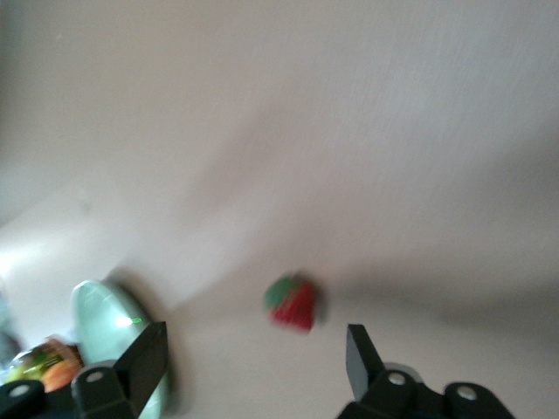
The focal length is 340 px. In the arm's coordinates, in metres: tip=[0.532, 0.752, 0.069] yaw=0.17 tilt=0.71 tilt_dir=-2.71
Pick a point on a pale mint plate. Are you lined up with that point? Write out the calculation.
Pale mint plate: at (109, 318)
Where the gripper would land, going straight down: (337, 276)
Gap right in the image ≈ -0.330 m
Gap up in the image ≈ -0.159 m
Image right, in the arm's axes = (cos(yaw), sin(yaw)) = (cos(0.17), sin(0.17)) = (0.986, 0.169)
Image up, in the arm's axes = (-sin(yaw), cos(yaw)) = (-0.169, 0.986)
Move = gap right · image right + gap up · image up = -0.330 · (0.986, 0.169) + (-0.159) · (-0.169, 0.986) = (-0.299, -0.213) m
New position = tip + move = (0.532, 0.752) + (-0.299, -0.213) = (0.233, 0.539) m
Distance to move = √((-0.299)² + (-0.213)²) = 0.367 m
Lined up (within 0.02 m)? 0.367 ≥ 0.02, so no
